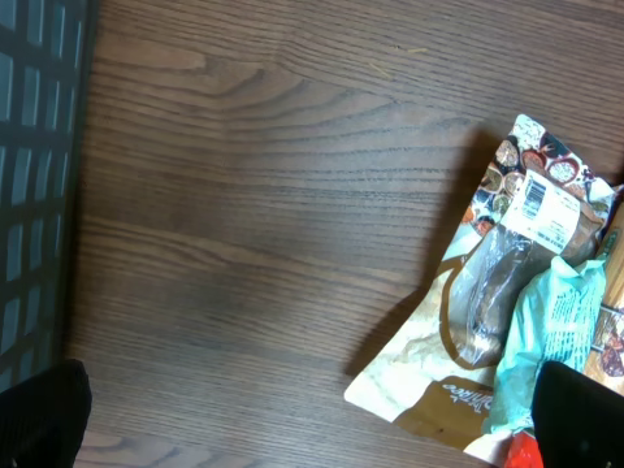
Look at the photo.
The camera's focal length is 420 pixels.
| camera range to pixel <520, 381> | 0.265 metres |
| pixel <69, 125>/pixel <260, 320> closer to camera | pixel <69, 125> |
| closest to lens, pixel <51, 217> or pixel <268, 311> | pixel <51, 217> |
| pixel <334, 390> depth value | 0.320 metres |
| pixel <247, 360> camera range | 0.313 metres |
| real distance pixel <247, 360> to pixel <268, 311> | 0.041 metres |
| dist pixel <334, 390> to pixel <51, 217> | 0.228 metres |
